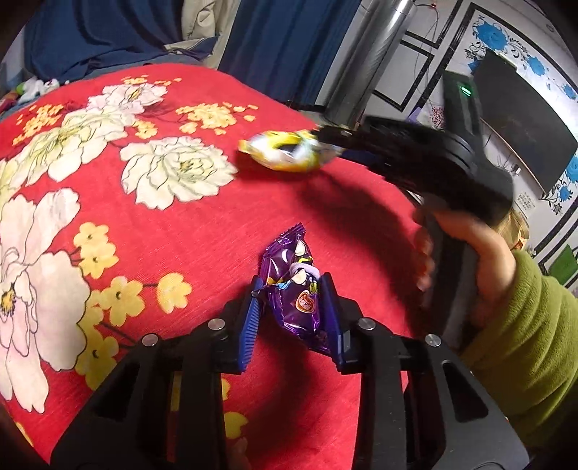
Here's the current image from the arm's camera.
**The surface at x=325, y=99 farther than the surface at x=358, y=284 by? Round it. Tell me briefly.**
By about 204 cm.

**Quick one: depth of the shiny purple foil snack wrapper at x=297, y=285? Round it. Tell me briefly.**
About 11 cm from the camera.

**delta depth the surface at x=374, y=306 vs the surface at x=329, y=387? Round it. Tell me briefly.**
5 cm behind.

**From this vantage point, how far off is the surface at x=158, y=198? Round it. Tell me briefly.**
14 cm or so.

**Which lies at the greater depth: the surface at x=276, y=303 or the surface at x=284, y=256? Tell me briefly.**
The surface at x=284, y=256, it's more distant.

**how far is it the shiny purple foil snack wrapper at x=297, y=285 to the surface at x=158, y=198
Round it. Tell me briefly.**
Around 12 cm.

